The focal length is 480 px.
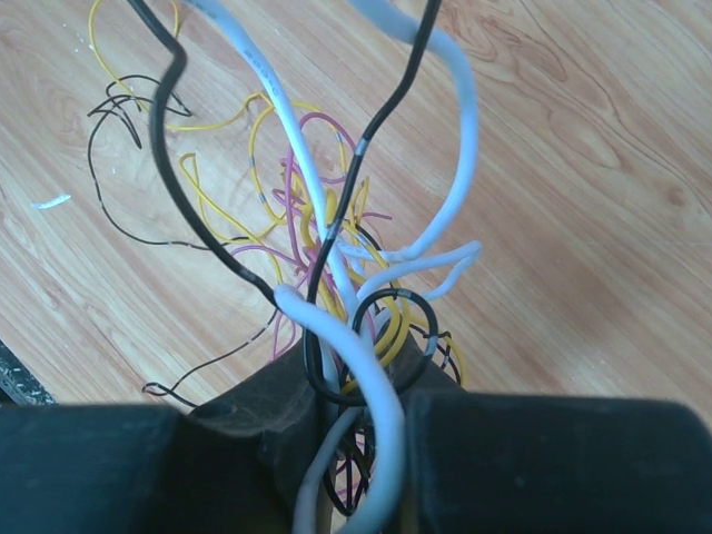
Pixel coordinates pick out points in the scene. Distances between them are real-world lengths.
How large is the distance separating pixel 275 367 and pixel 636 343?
0.716 ft

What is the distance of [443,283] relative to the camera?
252mm

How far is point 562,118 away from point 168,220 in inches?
9.51

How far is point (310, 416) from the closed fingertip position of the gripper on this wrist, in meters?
0.070

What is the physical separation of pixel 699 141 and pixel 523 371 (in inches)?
5.70

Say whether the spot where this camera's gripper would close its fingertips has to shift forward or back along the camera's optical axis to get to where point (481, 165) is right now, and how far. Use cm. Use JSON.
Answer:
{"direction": "forward", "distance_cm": 10.4}

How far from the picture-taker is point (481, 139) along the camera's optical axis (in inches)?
10.17

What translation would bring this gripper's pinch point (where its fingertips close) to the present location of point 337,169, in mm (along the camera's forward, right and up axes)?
(127, -11, 73)

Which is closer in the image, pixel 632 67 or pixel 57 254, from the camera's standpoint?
pixel 632 67

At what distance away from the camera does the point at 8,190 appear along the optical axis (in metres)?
0.344

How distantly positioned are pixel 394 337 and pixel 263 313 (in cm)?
19.6

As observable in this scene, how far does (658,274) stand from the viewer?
0.235 m

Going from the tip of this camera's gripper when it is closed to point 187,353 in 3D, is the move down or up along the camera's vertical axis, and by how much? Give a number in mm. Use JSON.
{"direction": "down", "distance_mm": 39}

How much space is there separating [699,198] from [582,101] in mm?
75

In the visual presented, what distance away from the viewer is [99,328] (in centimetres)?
33.4

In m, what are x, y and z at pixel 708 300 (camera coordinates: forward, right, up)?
(0.230, 0.177, -0.017)

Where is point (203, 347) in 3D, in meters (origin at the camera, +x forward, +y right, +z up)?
(0.313, -0.098, -0.052)

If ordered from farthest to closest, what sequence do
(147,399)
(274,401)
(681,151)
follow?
(147,399), (681,151), (274,401)

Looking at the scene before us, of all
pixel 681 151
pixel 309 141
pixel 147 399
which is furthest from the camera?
pixel 147 399

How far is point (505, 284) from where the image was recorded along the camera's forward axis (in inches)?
10.11

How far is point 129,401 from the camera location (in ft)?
1.097

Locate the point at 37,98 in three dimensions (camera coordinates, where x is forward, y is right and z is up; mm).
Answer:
(329, -215, 114)

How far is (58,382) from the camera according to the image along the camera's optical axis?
0.349 m

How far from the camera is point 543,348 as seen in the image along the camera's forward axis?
255 millimetres

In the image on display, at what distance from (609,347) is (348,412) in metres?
0.203

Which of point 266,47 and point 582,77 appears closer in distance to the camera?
point 582,77
